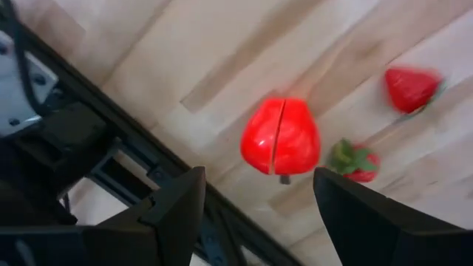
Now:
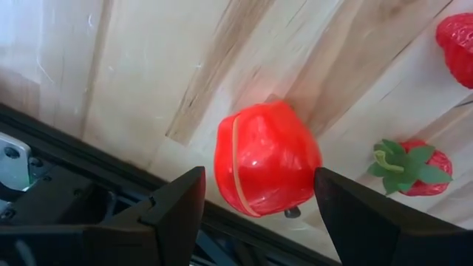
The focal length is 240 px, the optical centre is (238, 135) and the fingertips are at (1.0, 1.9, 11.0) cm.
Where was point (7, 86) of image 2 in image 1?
[54, 25]
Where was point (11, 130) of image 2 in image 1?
[48, 61]
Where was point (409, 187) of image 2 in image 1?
[352, 171]
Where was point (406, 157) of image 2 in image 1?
[354, 152]
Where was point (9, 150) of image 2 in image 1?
[38, 76]
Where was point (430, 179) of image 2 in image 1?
[366, 169]
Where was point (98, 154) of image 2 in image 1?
[113, 104]
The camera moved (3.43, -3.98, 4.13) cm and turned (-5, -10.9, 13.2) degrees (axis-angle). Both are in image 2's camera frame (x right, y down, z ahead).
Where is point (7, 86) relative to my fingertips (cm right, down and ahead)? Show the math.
Same point in image 1: (54, 25)
Lens distortion: small
Corrected for the turn = (54, 25) rotated by (5, 10.9, -13.2) degrees = (93, 51)
Parallax in x = 93 - 7 = 86 px
Pixels from centre = 93 - 238 = -145 px
Depth = (focal length * move right - pixels from centre * move ahead) / parallax = (240 * 3.43 - (-145) * 4.13) / 86 = (823.2 - (-598.85)) / 86 = 1422.05 / 86 = 16.5 cm
Right of the camera ~ -16.1 cm
Down from the camera ~ -3.4 cm
Offset = (right, down, depth) - fingertips = (-16.1, -3.4, 16.5) - (1.0, 1.9, 11.0) = (-17.1, -5.3, 5.5) cm
If I closed now, would that point be between the fingertips? no
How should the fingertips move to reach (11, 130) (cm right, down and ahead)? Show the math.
Same point in image 1: (48, 61)
Lens distortion: small
Corrected for the turn = (48, 61) rotated by (5, 10.9, -13.2) degrees = (98, 85)
Parallax in x = 98 - 11 = 87 px
Pixels from centre = 98 - 238 = -140 px
Depth = (focal length * move right - pixels from centre * move ahead) / parallax = (240 * 3.43 - (-140) * 4.13) / 87 = (823.2 - (-578.2)) / 87 = 1401.4 / 87 = 16.1 cm
Right of the camera ~ -15.4 cm
Down from the camera ~ -0.3 cm
Offset = (right, down, depth) - fingertips = (-15.4, -0.3, 16.1) - (1.0, 1.9, 11.0) = (-16.4, -2.2, 5.1) cm
If I closed now, would that point be between the fingertips? no
